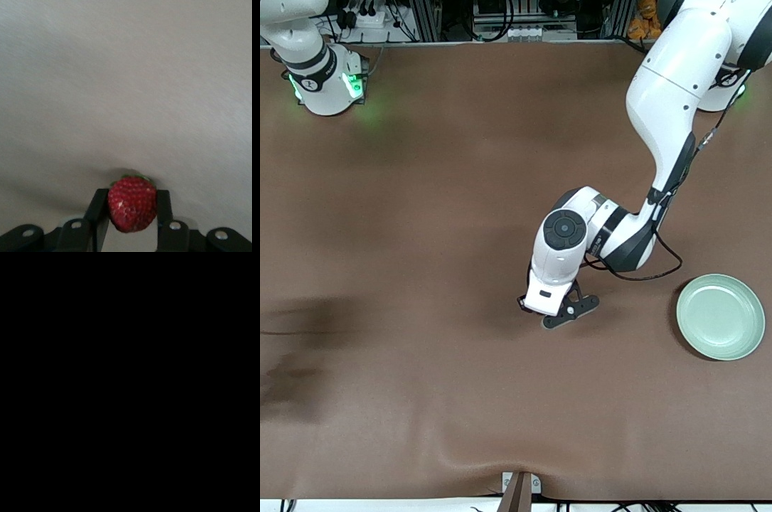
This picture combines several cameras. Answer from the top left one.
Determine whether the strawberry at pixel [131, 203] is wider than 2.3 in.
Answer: no
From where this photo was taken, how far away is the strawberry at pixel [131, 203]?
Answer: about 14.0 cm
